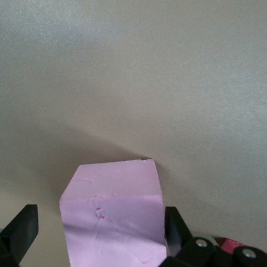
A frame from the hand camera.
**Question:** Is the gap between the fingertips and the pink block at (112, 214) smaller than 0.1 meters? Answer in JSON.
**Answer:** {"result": true}

